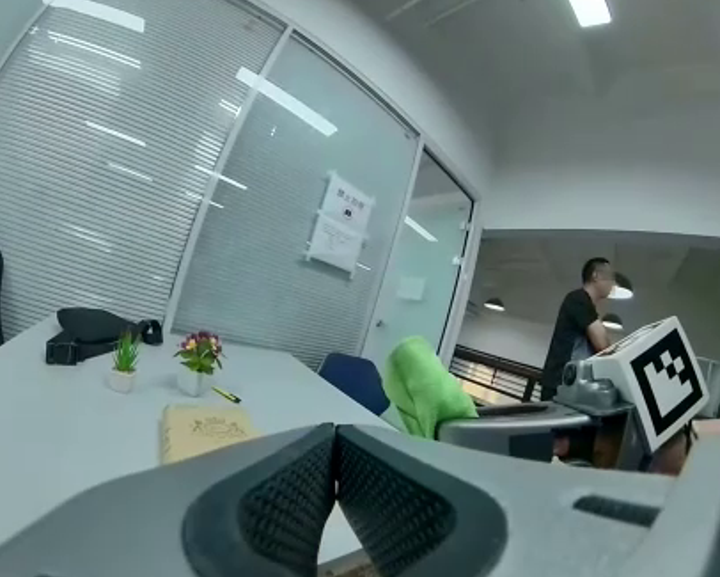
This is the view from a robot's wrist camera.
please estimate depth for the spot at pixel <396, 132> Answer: 161.7 centimetres
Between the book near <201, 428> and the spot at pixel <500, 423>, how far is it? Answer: 42.1 centimetres
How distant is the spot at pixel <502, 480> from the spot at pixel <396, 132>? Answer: 190.0 centimetres
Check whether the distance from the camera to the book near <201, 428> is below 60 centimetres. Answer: yes
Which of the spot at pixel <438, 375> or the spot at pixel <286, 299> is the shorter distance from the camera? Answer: the spot at pixel <438, 375>
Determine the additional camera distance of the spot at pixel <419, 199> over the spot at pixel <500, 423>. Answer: 177.5 centimetres
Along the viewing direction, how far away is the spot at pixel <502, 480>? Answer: 5.9 centimetres
